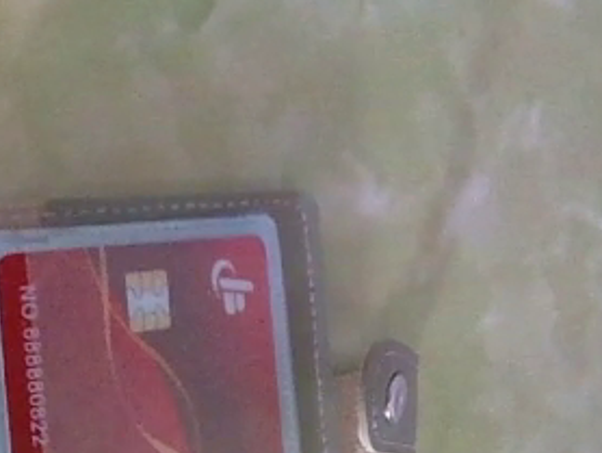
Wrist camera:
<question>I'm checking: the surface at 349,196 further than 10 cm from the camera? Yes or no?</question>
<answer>Yes</answer>
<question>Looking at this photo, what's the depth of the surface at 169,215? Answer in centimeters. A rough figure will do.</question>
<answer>About 17 cm</answer>
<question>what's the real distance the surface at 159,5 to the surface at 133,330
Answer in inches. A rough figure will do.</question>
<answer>About 3 in</answer>
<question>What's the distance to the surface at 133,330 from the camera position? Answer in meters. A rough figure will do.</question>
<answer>About 0.15 m</answer>
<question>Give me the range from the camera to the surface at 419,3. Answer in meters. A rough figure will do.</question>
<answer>About 0.21 m</answer>
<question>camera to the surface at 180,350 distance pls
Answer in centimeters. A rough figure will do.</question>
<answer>About 16 cm</answer>
